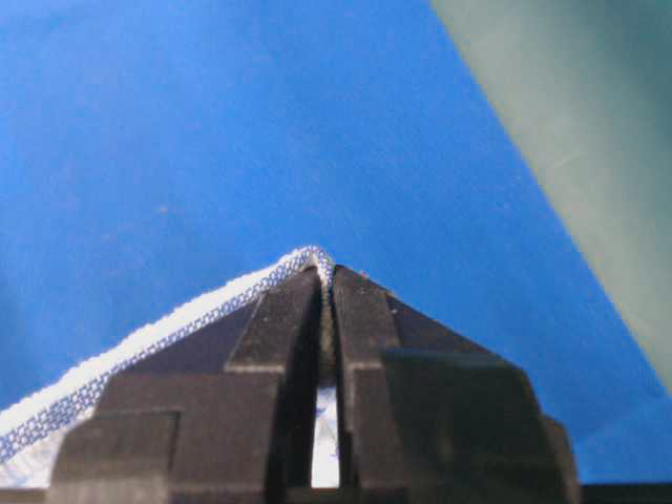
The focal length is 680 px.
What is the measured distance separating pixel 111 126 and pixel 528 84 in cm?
18.4

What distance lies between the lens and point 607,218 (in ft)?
0.92

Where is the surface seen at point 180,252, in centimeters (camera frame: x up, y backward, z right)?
(0.4, -27.6, -6.1)

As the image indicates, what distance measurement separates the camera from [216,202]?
0.942 ft

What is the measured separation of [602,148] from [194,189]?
0.17 m

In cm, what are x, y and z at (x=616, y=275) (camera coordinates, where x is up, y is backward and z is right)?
(-0.6, -27.8, 11.6)

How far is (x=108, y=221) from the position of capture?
28.0 centimetres

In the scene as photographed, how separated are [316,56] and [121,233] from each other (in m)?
0.12

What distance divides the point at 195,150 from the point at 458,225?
0.388 feet

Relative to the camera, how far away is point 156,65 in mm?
316

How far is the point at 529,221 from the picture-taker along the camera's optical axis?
0.29 m

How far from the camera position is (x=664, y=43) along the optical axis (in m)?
0.28

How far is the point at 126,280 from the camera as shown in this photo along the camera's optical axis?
0.27 m

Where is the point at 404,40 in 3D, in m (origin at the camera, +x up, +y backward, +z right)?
(0.107, -0.328, 0.035)

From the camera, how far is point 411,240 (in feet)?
0.94

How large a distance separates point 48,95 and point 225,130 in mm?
82

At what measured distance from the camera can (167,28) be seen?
1.064ft

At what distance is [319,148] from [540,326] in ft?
0.40
